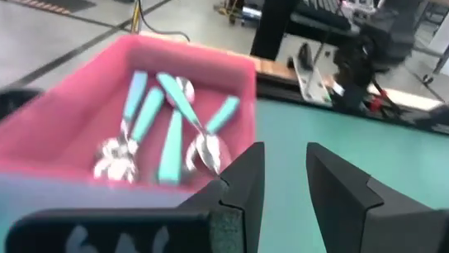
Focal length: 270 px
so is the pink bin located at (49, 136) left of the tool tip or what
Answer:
Yes
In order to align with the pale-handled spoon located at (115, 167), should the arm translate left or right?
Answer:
left
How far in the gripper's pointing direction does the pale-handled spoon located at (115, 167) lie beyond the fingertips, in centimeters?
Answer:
I'd say 11.1 centimeters.
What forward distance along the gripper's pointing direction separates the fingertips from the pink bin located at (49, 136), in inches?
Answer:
The pink bin located at (49, 136): 4.4 inches.
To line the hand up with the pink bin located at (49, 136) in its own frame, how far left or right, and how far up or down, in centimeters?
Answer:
Move 19.7 centimeters to the left and 4.9 centimeters down.
